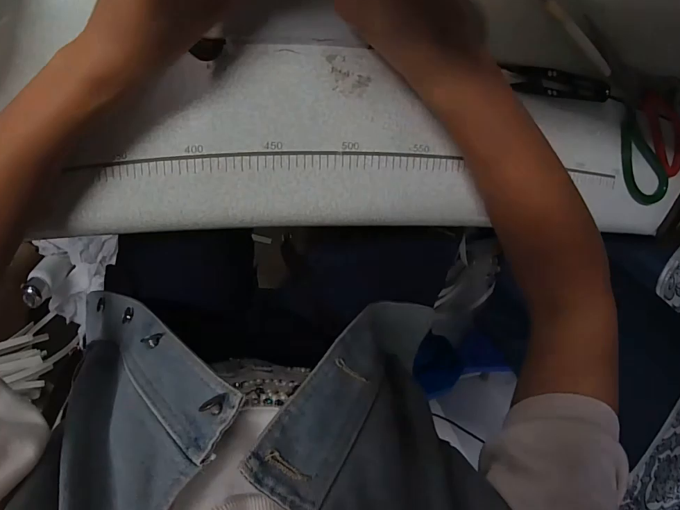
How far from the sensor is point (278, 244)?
60.6 cm

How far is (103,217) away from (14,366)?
2.304 ft

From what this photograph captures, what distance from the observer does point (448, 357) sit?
104.2 centimetres

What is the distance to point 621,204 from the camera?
331 mm

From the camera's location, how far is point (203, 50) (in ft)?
0.746

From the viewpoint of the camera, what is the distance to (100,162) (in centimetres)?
23.2

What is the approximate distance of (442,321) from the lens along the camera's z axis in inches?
38.35

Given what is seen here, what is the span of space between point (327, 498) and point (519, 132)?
23.4cm

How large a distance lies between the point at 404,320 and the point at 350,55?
29.8 cm

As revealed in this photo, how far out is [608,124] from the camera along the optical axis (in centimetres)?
30.0

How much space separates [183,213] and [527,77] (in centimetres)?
26.1

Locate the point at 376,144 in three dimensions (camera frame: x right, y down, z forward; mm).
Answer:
(25, -73, 274)

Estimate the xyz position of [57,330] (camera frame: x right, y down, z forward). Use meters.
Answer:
(-0.670, 0.172, 0.841)

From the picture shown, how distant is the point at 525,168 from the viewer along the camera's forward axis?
0.237 m

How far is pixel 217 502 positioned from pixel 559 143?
0.341m

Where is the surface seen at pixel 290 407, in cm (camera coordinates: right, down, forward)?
(-2.8, 8.9, 23.8)

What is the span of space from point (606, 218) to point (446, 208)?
169 mm

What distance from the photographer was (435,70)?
21.2 centimetres
